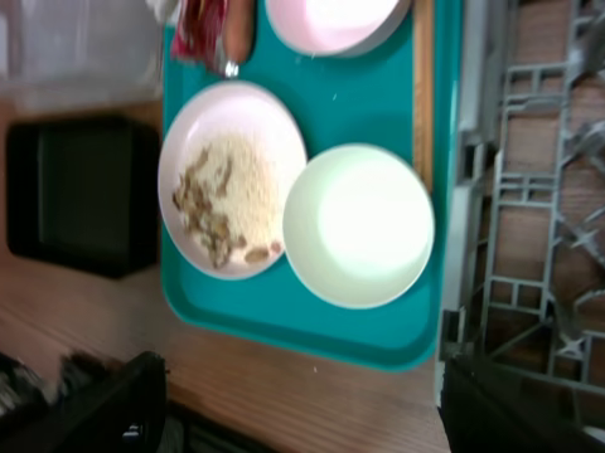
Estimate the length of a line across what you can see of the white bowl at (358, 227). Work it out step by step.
Real size ≈ 12.2 cm
Edge pixels: (358, 144), (358, 308)
Apparent size = 308 - 144 = 164 px
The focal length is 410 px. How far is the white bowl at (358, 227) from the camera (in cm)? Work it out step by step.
Depth = focal length * real size / apparent size = 410 * 12.2 / 164 = 30.5 cm
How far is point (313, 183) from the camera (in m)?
0.331
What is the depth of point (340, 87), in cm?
35.0
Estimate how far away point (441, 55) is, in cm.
30.6
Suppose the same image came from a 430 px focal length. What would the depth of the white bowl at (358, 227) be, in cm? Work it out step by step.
Depth = focal length * real size / apparent size = 430 * 12.2 / 164 = 32.0 cm
